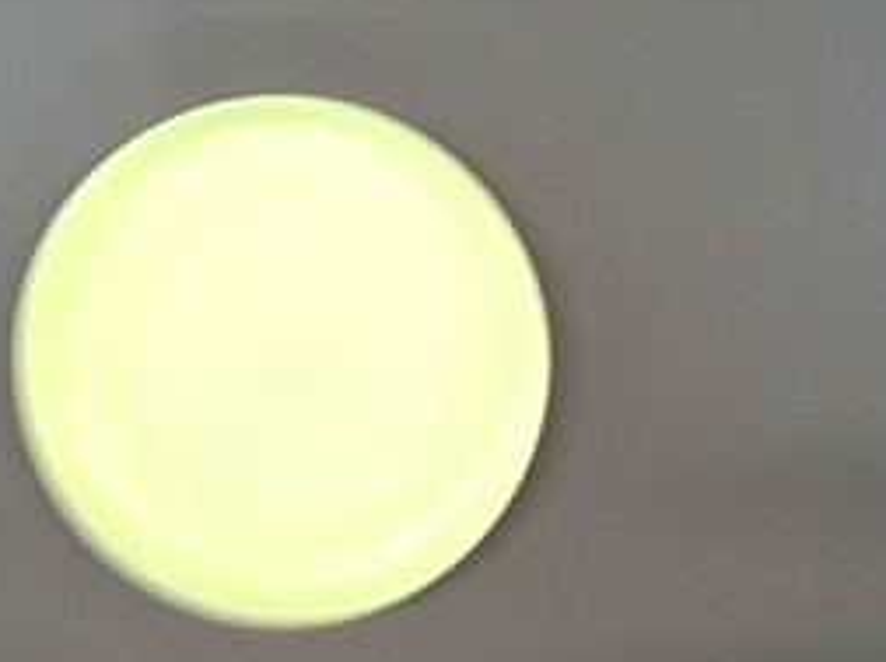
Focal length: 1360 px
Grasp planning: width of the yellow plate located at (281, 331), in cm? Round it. Roughly 19 cm
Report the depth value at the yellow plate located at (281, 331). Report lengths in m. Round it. Roughly 0.48 m
